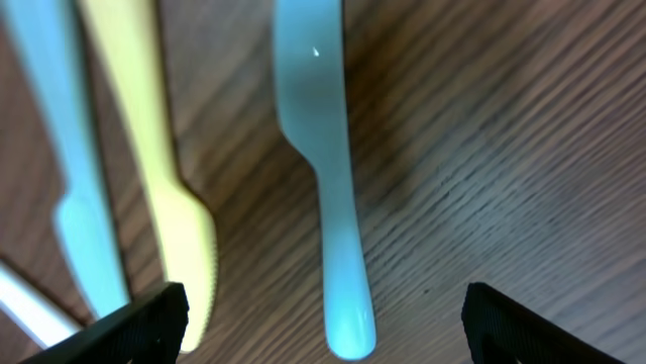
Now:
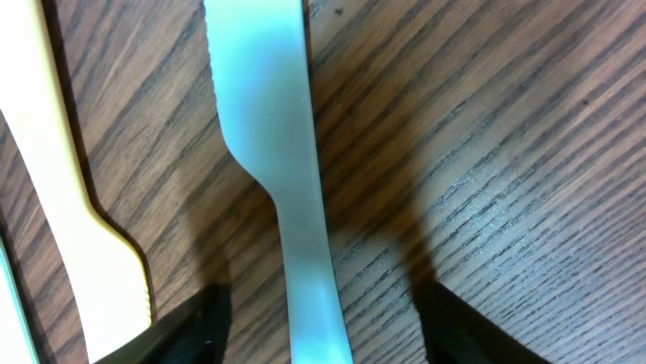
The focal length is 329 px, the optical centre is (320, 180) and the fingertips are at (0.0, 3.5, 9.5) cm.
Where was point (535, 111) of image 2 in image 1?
[503, 106]
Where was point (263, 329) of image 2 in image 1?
[301, 271]
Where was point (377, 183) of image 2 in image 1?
[391, 157]
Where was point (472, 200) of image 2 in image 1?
[460, 170]
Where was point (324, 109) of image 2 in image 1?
[355, 105]
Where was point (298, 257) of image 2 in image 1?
[332, 214]
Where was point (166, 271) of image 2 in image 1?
[229, 227]
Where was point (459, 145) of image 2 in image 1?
[450, 129]
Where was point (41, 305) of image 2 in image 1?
[132, 254]
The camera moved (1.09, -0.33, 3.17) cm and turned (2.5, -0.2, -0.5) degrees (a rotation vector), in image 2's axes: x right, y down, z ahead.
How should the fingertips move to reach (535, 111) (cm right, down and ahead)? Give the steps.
Match in image 1: (503, 106)
Lens distortion: small
Without the rotation = (503, 106) rotated by (-2.5, 0.2, 0.5) degrees = (503, 122)
Parallax in x = 503 - 535 = -32 px
Pixels from centre = 503 - 320 = 183 px
Depth = (focal length * move right - pixels from centre * move ahead) / parallax = (329 * 1.09 - 183 * 3.17) / (-32) = (358.61 - 580.11) / (-32) = -221.5 / (-32) = 6.9 cm
Right of the camera = (x - centre x) * depth / focal length = (535 - 320) * 6.9 / 329 = 4.5 cm
Down from the camera = (y - centre y) * depth / focal length = (111 - 180) * 6.9 / 329 = -1.4 cm
Offset = (right, down, depth) - fingertips = (4.5, -1.4, 6.9) - (0.0, 3.5, 9.5) = (4.5, -4.9, -2.6) cm
Between the fingers? no
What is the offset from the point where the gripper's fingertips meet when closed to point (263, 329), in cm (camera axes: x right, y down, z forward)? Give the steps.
Match in image 1: (301, 271)
Lens distortion: small
Without the rotation = (301, 271) rotated by (-2.5, 0.2, 0.5) degrees = (301, 286)
Parallax in y = 286 - 329 = -43 px
Pixels from centre = 286 - 180 = 106 px
Depth = (focal length * move down - pixels from centre * move ahead) / parallax = (329 * (-0.33) - 106 * 3.17) / (-43) = (-108.57 - 336.02) / (-43) = -444.59 / (-43) = 10.3 cm
Right of the camera = (x - centre x) * depth / focal length = (263 - 320) * 10.3 / 329 = -1.8 cm
Down from the camera = (y - centre y) * depth / focal length = (329 - 180) * 10.3 / 329 = 4.7 cm
Offset = (right, down, depth) - fingertips = (-1.8, 4.7, 10.3) - (0.0, 3.5, 9.5) = (-1.8, 1.2, 0.8) cm
Between the fingers? maybe
